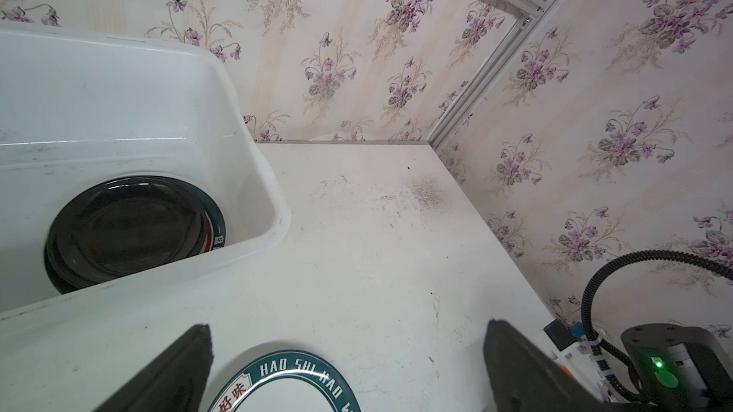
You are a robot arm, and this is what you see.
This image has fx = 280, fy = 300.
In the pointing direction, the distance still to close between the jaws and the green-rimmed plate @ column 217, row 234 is 24.7 centimetres.
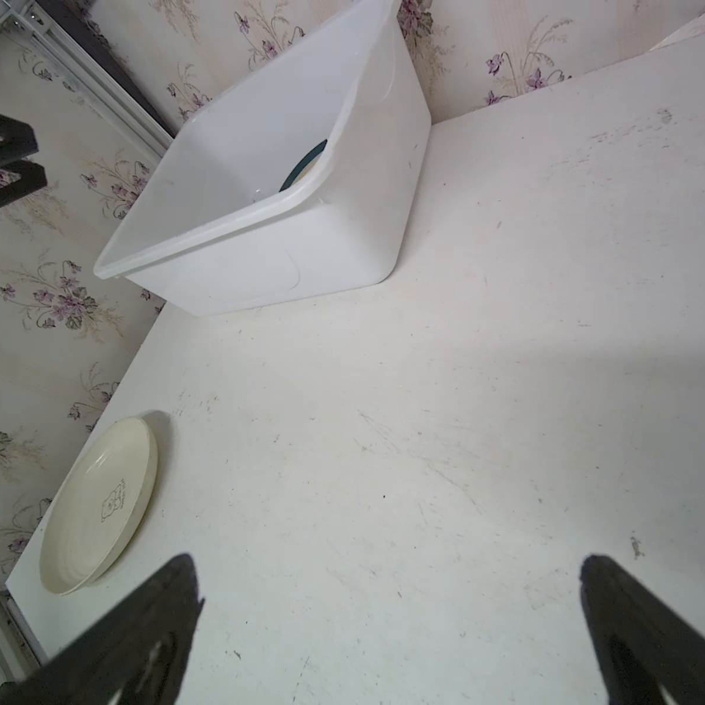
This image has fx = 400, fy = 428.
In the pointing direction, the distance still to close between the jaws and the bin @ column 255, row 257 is 34.9 centimetres.
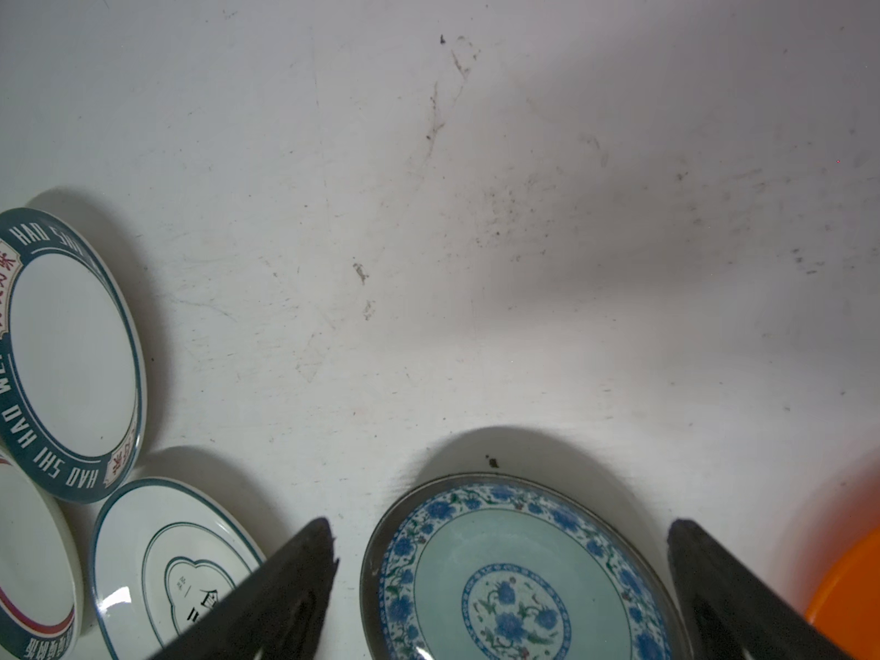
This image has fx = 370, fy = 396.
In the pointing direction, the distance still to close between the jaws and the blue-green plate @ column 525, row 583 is 4.4 centimetres.
